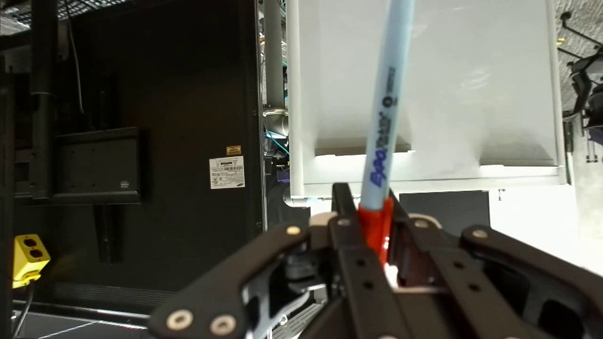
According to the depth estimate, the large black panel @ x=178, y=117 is 32.2 inches from the camera.
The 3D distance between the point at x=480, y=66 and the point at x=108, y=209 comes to 48.7 inches.
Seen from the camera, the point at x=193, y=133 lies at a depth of 31.6 inches.
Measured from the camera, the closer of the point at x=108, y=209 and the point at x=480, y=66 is the point at x=108, y=209.
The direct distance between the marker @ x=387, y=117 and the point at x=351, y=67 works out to 40.9 inches.
